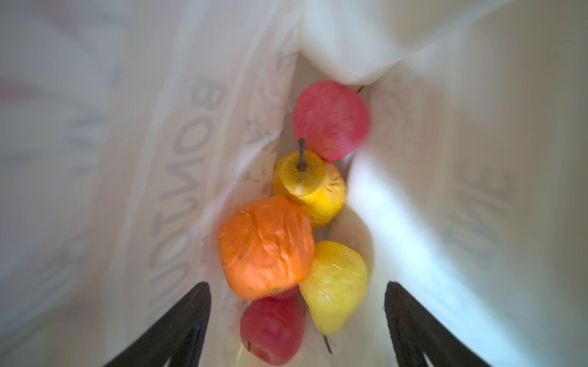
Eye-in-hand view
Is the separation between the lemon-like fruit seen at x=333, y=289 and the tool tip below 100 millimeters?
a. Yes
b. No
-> a
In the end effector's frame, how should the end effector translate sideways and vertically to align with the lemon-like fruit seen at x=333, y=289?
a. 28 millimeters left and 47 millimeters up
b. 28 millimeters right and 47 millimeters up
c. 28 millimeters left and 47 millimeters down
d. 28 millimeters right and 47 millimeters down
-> d
